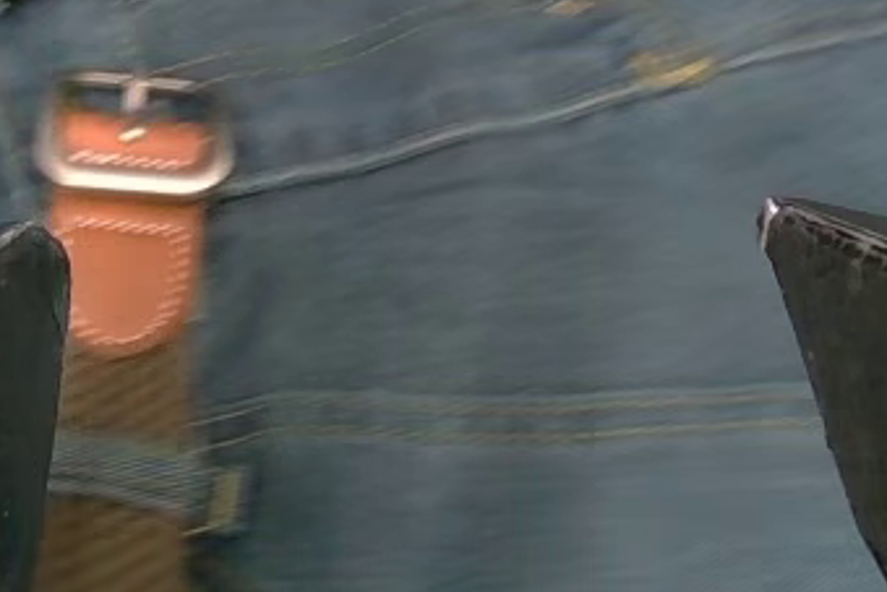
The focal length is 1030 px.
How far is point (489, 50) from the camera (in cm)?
26.4
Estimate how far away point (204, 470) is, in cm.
20.2
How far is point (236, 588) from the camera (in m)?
0.20
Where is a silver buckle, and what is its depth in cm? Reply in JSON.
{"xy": [116, 178], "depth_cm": 23.0}
